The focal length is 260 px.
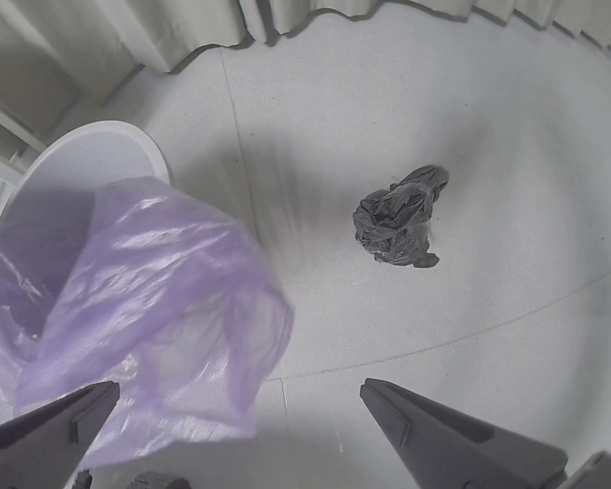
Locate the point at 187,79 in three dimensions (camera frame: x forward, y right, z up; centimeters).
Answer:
(51.2, -25.6, 39.3)

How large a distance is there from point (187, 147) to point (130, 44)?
1.186ft

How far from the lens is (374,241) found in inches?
11.19

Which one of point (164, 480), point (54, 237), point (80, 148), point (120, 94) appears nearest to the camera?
point (80, 148)

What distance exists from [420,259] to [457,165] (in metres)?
0.23

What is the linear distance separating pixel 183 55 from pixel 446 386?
818 mm

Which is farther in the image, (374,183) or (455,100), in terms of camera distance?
(455,100)

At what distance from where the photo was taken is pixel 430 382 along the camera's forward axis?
32.6 centimetres

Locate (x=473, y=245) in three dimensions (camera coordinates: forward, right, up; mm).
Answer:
(382, 259, 1)

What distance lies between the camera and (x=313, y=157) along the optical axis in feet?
1.41

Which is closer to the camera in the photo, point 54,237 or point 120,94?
point 54,237

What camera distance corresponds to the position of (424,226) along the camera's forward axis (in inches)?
11.17

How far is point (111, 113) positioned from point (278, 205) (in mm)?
522

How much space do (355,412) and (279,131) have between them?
17.99 inches

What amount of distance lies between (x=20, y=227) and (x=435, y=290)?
20.63 inches

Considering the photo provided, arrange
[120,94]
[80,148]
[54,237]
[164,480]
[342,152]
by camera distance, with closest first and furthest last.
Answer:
[80,148] → [54,237] → [164,480] → [342,152] → [120,94]

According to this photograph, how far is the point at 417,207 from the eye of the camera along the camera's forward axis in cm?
24.5

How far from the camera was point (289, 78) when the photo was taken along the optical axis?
0.49 meters

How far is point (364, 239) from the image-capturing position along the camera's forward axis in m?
0.30

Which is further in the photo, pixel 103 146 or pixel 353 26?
pixel 353 26

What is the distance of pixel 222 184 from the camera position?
0.42 m

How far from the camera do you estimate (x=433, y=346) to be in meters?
0.34

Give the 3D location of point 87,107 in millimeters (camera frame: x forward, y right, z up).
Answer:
(513, -577, 399)
